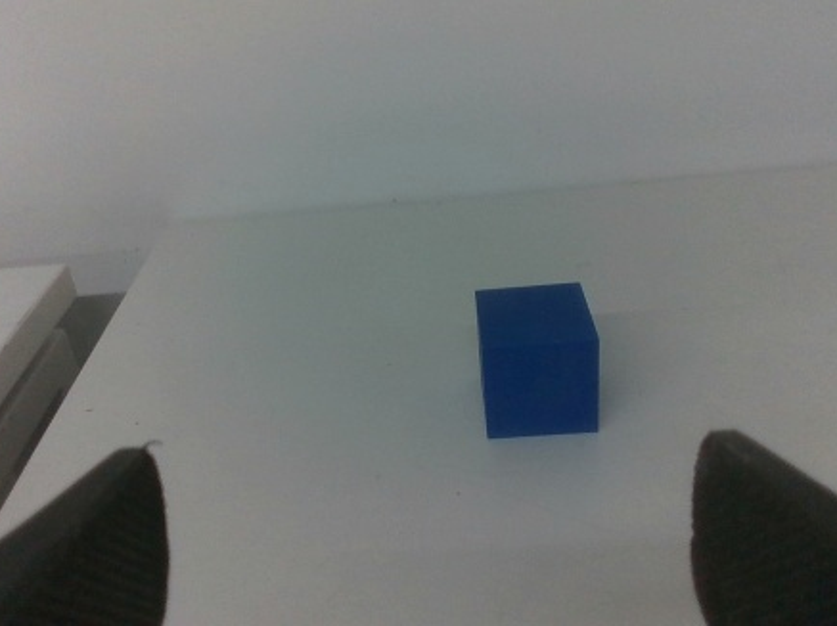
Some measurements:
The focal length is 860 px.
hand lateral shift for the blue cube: Right 5.5 centimetres
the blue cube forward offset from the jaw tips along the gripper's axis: 23.4 centimetres
